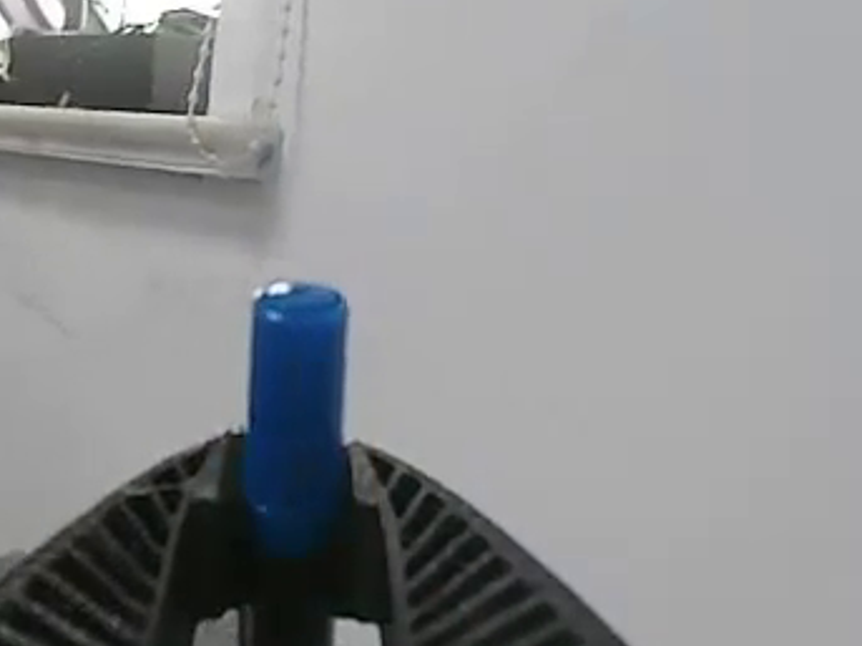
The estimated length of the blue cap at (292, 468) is 2.9 centimeters.
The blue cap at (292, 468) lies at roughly 12.0 centimeters from the camera.
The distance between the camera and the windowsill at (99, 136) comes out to 83.3 centimeters.
